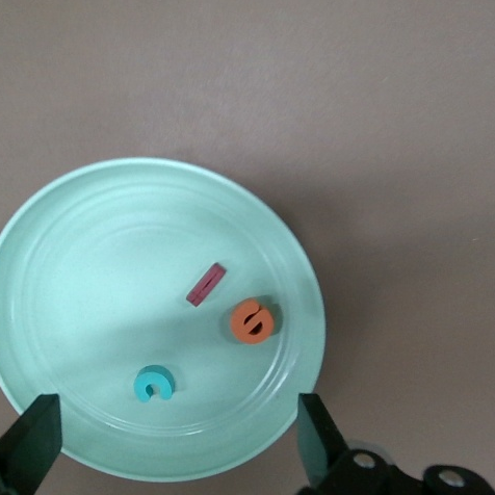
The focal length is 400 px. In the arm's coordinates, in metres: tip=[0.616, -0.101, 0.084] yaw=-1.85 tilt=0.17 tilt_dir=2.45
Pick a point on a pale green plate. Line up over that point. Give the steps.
Pale green plate: pixel (56, 257)
Going straight down, the gripper lands at: (198, 319)
Gap right in the image ≈ -0.082 m
Gap up in the image ≈ 0.041 m
Image right, in the arm's axes = (cos(yaw), sin(yaw)) = (cos(-1.85), sin(-1.85)) = (-0.276, -0.961)
Image up, in the arm's axes = (-sin(yaw), cos(yaw)) = (0.961, -0.276)
Move = gap right · image right + gap up · image up = -0.082 · (-0.276, -0.961) + 0.041 · (0.961, -0.276) = (0.062, 0.067) m
Target = tip + move = (0.616, -0.101) + (0.062, 0.067) = (0.678, -0.034) m
Distance to move = √(0.062² + 0.067²) = 0.091 m
Lined up before the move (within 0.02 m)? 0.091 ≥ 0.02, so no
